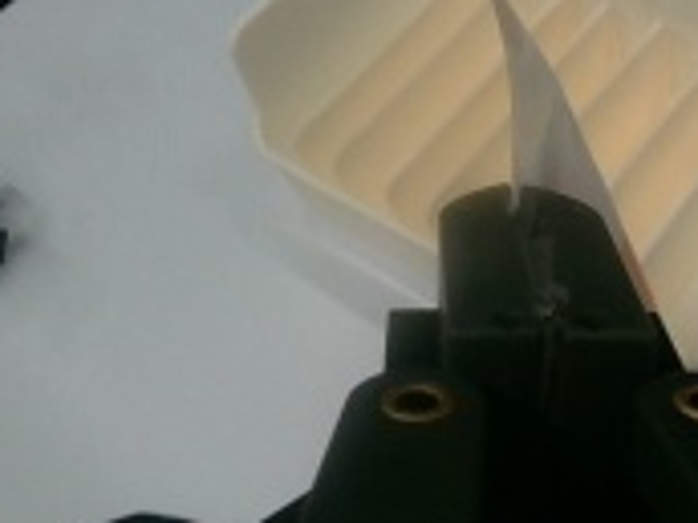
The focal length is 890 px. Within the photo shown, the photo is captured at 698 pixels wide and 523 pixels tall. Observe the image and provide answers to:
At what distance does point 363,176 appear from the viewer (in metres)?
0.356

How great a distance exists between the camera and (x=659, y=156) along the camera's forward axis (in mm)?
316

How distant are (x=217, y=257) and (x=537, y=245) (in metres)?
0.339

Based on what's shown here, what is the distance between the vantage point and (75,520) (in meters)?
0.370

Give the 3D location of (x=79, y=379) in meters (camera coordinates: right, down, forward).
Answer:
(-0.120, 0.052, 0.411)

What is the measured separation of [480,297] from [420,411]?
1.6 centimetres

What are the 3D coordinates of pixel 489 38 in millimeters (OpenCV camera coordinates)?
(61, -97, 377)

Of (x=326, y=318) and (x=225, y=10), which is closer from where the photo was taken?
(x=326, y=318)

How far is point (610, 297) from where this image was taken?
0.085 metres

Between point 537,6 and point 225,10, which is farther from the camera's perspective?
point 225,10

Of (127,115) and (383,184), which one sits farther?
(127,115)

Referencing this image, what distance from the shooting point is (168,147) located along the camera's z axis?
1.581 feet

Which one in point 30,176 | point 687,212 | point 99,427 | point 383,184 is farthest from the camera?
point 30,176

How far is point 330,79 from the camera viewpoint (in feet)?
1.334

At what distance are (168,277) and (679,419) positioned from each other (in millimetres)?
376

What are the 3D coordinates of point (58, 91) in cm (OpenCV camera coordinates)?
(-17.3, -10.3, 54.2)

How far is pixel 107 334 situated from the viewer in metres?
0.421

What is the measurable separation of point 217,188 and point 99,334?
0.091 metres

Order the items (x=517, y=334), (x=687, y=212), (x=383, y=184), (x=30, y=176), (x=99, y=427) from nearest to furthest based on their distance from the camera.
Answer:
(x=517, y=334)
(x=687, y=212)
(x=383, y=184)
(x=99, y=427)
(x=30, y=176)

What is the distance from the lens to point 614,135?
339 mm

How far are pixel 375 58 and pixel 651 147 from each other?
12.8cm

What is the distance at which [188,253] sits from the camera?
434mm

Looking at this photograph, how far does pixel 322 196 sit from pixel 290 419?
0.303 ft
